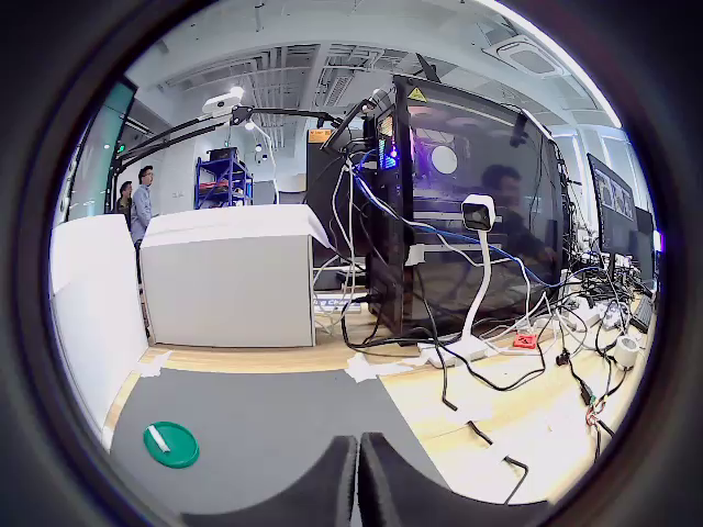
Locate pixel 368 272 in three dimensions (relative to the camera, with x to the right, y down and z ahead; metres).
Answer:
(0.029, 0.001, 0.678)

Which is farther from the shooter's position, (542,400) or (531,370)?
(531,370)

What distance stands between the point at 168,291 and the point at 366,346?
0.373m

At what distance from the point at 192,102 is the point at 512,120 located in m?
5.307

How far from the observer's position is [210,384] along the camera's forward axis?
0.371 metres

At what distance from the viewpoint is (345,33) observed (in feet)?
7.074

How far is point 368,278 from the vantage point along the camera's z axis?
684mm

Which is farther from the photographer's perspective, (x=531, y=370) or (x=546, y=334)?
(x=546, y=334)

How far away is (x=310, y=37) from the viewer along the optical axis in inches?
83.36

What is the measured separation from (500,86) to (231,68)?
4151 millimetres

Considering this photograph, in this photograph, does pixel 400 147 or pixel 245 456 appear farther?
pixel 400 147

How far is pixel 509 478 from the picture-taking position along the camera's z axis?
169mm

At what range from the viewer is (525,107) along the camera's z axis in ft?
11.995

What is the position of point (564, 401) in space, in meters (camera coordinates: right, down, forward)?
(0.285, 0.176, 0.264)

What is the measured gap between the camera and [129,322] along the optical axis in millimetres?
375

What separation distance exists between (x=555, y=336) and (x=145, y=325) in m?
0.850

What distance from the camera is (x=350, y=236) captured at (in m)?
0.632

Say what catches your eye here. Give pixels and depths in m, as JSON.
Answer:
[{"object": "terminal", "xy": [159, 439], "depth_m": 0.193}]
